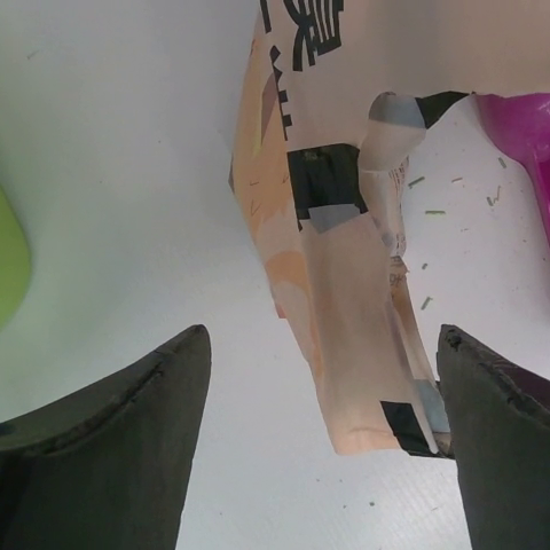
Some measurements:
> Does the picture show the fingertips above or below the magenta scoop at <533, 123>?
below
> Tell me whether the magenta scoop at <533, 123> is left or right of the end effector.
right
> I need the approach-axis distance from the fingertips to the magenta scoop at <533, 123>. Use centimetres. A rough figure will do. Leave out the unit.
15
